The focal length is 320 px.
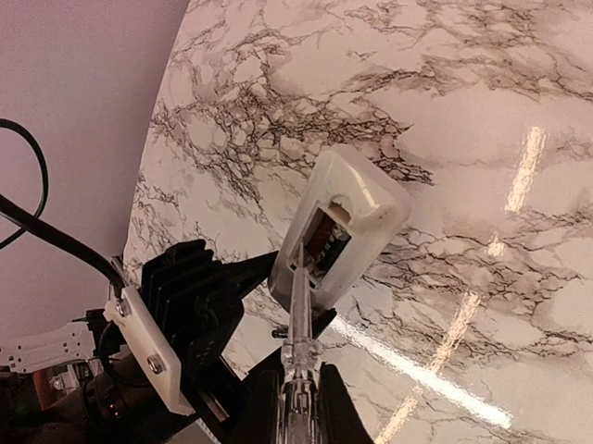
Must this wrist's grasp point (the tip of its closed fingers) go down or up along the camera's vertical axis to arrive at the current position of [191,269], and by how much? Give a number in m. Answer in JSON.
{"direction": "up", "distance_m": 0.035}

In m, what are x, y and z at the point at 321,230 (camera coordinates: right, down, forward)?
(0.017, 0.006, 0.167)

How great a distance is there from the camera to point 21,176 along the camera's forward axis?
18.60 inches

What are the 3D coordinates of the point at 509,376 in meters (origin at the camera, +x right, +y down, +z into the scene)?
(0.187, 0.133, 0.204)

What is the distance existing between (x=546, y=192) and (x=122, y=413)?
1.059 feet

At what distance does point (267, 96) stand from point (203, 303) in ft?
1.12

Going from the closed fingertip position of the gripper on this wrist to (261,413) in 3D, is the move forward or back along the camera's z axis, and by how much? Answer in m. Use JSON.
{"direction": "back", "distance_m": 0.027}

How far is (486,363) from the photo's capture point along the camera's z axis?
0.717ft

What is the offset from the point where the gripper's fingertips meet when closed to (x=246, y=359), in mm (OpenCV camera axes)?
(-61, 137, 307)

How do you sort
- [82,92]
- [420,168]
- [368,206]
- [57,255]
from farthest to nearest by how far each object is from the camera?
[57,255]
[82,92]
[420,168]
[368,206]

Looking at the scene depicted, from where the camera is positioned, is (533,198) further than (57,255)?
No

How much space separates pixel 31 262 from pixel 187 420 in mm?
640

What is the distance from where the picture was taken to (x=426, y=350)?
0.26 metres

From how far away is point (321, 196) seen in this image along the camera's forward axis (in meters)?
0.15

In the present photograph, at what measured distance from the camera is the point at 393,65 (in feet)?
0.91

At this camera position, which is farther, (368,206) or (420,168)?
(420,168)

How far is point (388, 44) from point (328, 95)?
0.281 ft

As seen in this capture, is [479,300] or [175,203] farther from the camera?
[175,203]

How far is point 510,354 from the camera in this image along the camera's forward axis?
0.675 feet

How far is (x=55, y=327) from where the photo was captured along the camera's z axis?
24.55 inches

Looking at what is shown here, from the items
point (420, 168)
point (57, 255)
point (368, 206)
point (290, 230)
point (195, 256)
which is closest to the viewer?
point (195, 256)

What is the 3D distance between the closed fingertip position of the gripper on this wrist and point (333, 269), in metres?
0.08

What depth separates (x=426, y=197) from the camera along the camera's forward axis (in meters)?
0.26

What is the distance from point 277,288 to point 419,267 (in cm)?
13.5

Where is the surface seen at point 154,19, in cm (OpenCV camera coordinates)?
(-29.2, -43.2, 55.6)

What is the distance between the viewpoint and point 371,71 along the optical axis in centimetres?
29.2

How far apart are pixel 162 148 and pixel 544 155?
564 millimetres
